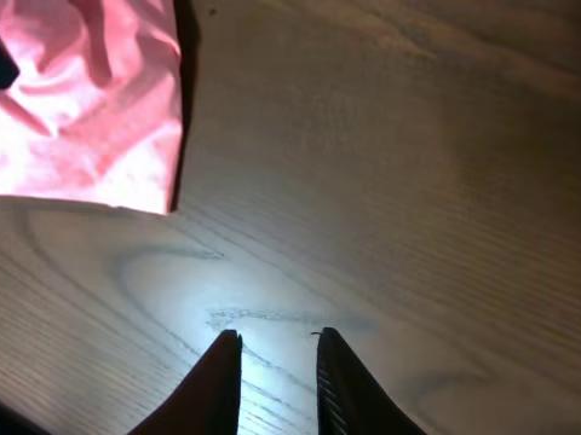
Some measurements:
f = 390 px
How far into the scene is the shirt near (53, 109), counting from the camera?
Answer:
28.5 centimetres
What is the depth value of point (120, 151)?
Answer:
29.1 centimetres
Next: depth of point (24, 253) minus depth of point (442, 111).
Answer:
6.0 centimetres
